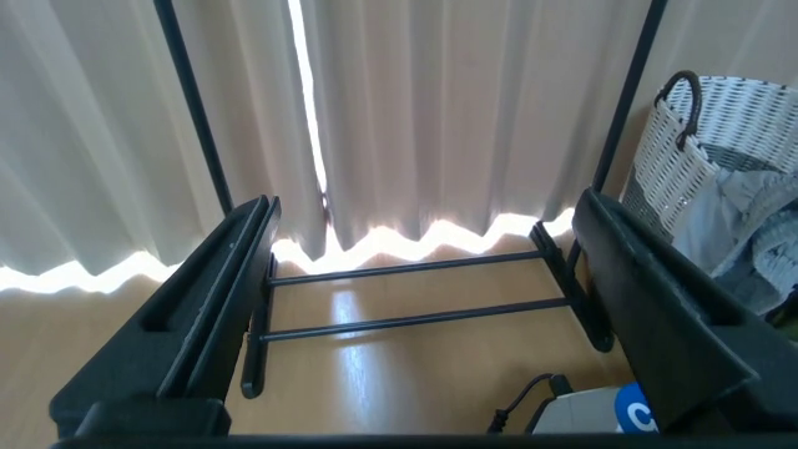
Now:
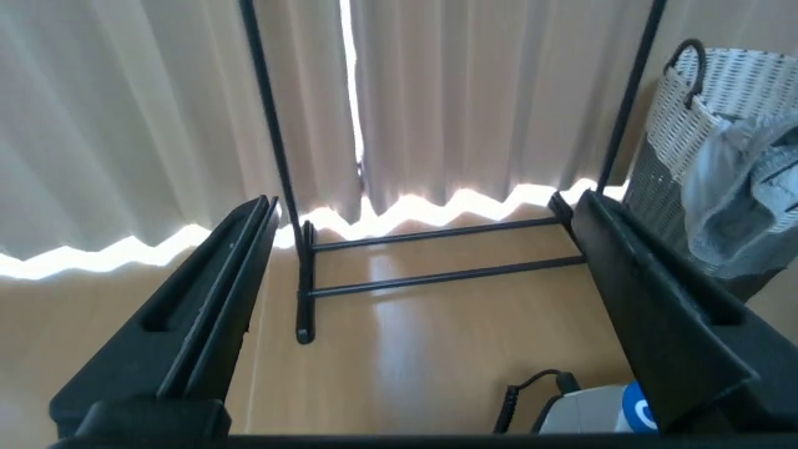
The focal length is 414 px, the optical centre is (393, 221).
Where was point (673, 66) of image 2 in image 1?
[665, 99]
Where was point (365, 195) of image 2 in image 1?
[331, 227]
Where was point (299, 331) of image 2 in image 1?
[244, 384]
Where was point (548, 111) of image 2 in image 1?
[530, 139]
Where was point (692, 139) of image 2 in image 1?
[684, 185]
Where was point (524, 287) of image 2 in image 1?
[500, 334]
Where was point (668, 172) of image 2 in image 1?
[658, 218]
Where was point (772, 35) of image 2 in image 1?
[772, 62]
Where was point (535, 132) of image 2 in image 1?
[517, 160]
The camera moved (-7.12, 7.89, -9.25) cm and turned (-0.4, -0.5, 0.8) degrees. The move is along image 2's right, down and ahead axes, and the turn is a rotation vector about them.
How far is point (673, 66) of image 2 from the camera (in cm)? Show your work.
Same point in image 1: (665, 99)
Lens distortion: small
Without the rotation = (665, 99) rotated by (0.4, 0.5, -0.8) degrees = (669, 91)
Parallax in y = 91 − 66 = 25 px
Pixels from centre = 91 − 221 = -130 px
Depth = (focal length × move down − pixels from centre × move ahead) / parallax = (414 × 7.89 − (-130) × (-9.25)) / 25 = (3266.46 − 1202.5) / 25 = 2063.96 / 25 = 82.6 cm
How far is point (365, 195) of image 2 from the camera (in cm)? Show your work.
Same point in image 1: (331, 227)
Lens distortion: small
Without the rotation = (331, 227) rotated by (0.4, 0.5, -0.8) degrees = (335, 225)
Parallax in x = 335 − 365 = -30 px
Pixels from centre = 335 − 393 = -58 px
Depth = (focal length × move right − pixels from centre × move ahead) / parallax = (414 × (-7.12) − (-58) × (-9.25)) / (-30) = (-2947.68 − 536.5) / (-30) = -3484.18 / (-30) = 116.1 cm
